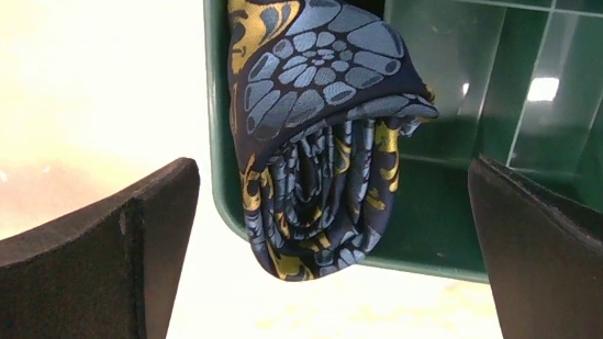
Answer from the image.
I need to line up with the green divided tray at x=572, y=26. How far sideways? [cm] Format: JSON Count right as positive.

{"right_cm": 12.0}

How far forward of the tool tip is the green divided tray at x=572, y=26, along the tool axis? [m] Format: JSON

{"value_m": 0.103}

